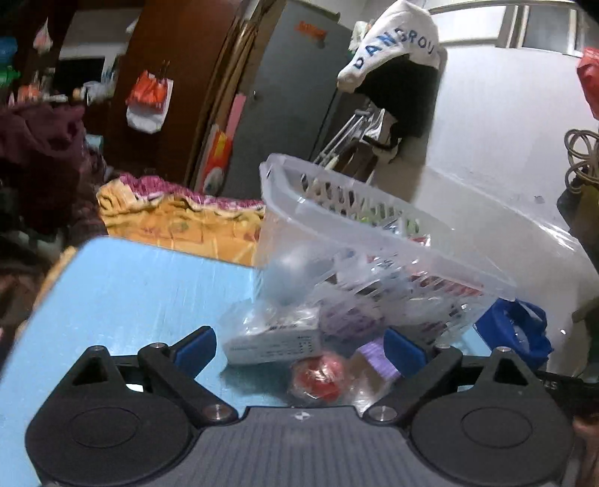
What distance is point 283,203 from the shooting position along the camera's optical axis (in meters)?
0.17

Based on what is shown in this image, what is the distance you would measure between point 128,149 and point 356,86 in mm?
1808

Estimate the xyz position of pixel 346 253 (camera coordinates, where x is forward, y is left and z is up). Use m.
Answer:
(0.185, -0.032, 0.008)

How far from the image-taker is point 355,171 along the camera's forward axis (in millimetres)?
1555

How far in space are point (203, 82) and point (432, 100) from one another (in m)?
1.62

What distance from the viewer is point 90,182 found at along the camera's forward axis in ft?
2.06

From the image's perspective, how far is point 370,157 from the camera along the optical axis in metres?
1.44

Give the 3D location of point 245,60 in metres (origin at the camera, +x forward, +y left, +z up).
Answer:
(1.955, 0.475, 1.837)

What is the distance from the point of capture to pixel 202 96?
1738mm

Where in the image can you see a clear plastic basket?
[374, 225]

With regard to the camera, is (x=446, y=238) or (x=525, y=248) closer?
(x=446, y=238)

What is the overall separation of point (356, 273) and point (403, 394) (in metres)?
0.13

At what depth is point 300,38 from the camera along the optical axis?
6.078ft

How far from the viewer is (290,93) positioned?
2163mm

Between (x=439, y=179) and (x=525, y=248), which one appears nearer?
(x=525, y=248)

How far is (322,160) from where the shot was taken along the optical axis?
1780mm

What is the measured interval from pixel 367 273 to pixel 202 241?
0.66 meters

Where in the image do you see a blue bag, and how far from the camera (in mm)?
(517, 330), 577 mm

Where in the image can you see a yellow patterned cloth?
[180, 221]

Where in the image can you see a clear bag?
[273,343]

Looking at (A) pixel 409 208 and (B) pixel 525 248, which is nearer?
(A) pixel 409 208

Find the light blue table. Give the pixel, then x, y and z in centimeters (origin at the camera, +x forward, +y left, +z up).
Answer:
(131, 300), at (20.6, 14.3, -3.0)
